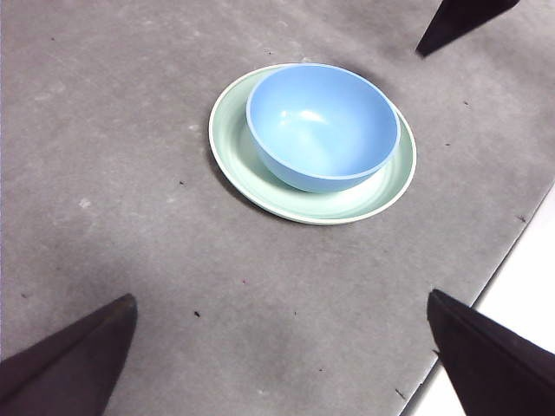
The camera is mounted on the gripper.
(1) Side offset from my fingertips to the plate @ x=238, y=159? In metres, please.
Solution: left by 0.043 m
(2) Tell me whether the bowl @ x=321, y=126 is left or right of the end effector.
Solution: right
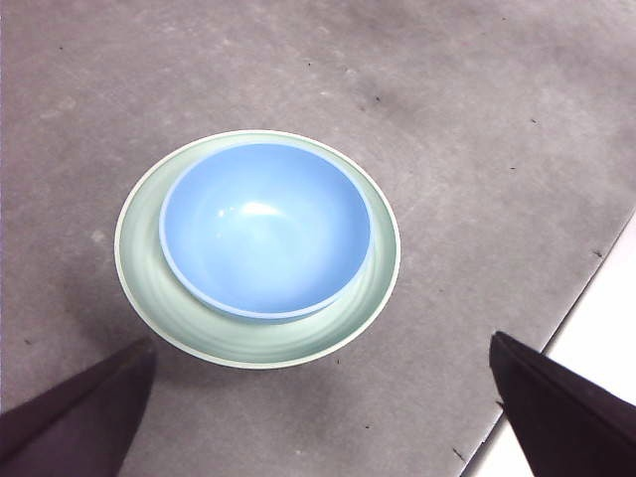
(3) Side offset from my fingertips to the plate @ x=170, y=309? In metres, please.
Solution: left by 0.089 m
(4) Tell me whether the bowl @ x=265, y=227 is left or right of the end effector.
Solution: left
